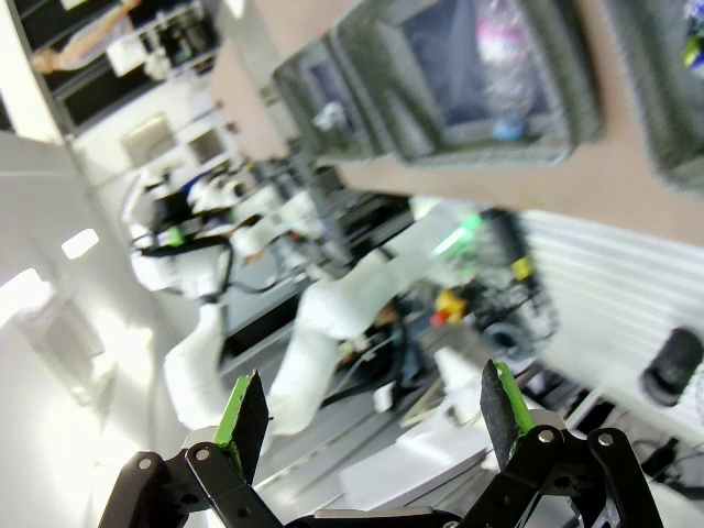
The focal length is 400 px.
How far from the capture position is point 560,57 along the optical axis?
26.2 centimetres

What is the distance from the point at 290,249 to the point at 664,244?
2114mm

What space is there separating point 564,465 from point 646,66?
264 millimetres

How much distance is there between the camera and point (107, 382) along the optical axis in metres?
2.73

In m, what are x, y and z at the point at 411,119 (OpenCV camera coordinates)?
(0.084, -0.211, 0.519)

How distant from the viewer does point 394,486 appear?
925 millimetres

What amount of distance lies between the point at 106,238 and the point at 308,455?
13.167 ft

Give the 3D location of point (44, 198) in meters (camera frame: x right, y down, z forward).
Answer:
(-3.330, -0.820, 3.427)

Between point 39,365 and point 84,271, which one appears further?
point 84,271

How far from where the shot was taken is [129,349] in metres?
3.62

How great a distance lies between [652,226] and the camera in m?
0.32

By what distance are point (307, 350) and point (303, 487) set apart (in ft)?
11.54

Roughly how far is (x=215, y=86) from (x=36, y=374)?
2.10 m

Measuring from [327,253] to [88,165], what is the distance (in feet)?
16.64

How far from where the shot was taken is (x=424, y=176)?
663 millimetres

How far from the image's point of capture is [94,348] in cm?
284.1

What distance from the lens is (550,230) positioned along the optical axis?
2.162ft

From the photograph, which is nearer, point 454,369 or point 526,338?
point 526,338

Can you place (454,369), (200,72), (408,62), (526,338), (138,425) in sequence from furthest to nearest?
(200,72) → (138,425) → (454,369) → (526,338) → (408,62)

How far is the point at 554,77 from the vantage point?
0.867 ft

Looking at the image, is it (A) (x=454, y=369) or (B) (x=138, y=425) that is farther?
(B) (x=138, y=425)

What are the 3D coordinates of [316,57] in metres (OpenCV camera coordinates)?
(-0.066, -0.420, 0.704)

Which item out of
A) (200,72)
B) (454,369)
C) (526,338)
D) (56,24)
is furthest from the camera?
(200,72)
